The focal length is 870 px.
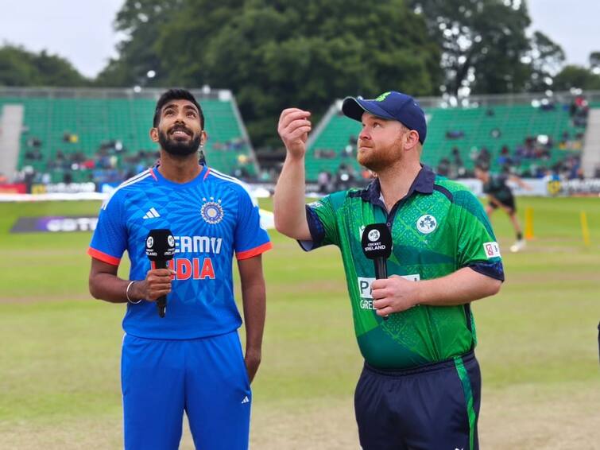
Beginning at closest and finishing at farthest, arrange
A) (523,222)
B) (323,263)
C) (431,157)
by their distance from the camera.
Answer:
(323,263) < (523,222) < (431,157)

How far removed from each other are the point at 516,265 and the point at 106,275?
1544 centimetres

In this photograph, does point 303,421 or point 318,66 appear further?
point 318,66

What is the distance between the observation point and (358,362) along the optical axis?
9.88 meters

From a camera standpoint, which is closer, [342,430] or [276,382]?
[342,430]

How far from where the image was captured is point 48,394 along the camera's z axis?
855 centimetres

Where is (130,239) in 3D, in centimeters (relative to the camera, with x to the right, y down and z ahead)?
(-91, 8, 469)

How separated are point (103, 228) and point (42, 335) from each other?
7278 millimetres

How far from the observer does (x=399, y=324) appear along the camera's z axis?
4266mm

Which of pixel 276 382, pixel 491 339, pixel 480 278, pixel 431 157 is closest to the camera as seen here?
pixel 480 278

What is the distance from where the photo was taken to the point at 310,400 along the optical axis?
8.34 metres

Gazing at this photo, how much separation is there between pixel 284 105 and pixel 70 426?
71.1 m

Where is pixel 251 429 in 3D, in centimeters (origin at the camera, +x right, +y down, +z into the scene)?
(-42, 176, 750)

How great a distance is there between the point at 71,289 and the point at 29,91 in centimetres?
5333

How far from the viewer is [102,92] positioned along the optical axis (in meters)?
66.8

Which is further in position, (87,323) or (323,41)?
(323,41)

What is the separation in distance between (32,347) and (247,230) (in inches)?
266

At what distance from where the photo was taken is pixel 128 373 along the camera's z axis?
4559 millimetres

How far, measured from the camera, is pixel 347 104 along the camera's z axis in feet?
14.6

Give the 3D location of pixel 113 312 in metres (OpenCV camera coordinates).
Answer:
(-2.82, 1.31, 13.16)

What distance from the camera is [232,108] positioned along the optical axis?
226ft

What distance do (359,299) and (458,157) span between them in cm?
5931

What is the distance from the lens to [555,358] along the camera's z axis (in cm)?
998
